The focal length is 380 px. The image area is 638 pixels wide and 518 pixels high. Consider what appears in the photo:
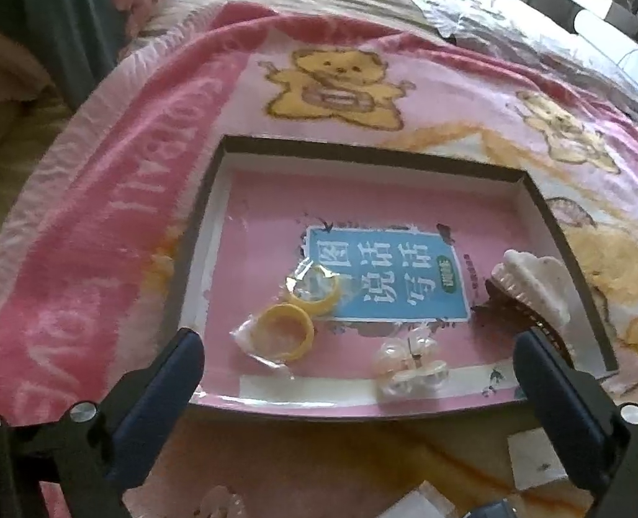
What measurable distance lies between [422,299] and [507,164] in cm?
24.5

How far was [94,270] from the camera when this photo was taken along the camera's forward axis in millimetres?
257

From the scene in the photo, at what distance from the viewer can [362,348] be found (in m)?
0.246

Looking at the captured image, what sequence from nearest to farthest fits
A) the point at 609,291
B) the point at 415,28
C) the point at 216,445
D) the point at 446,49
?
1. the point at 216,445
2. the point at 609,291
3. the point at 446,49
4. the point at 415,28

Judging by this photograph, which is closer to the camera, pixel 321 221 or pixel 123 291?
pixel 123 291

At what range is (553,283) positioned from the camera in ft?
0.857

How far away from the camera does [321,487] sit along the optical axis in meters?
0.188

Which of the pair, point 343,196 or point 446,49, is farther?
point 446,49

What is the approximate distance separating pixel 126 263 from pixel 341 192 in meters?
0.191

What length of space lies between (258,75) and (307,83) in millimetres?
65

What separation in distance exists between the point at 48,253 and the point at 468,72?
0.635m

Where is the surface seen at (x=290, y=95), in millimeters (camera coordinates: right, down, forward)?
(-37, -191, 422)

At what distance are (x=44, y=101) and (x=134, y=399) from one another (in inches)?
20.12

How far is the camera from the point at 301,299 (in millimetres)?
248

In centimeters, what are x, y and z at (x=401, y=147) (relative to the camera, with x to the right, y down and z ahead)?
(8.7, -11.9, 38.9)

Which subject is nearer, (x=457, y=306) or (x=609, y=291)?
(x=457, y=306)

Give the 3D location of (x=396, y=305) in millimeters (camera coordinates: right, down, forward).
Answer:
(55, 34, 269)

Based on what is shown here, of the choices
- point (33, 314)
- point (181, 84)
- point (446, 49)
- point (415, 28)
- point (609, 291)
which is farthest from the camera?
point (415, 28)

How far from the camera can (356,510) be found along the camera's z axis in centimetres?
18.1

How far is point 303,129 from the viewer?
38.6cm

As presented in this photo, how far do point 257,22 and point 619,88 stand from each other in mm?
948

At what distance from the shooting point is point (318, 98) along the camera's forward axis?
426 millimetres

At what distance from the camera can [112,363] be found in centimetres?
21.7
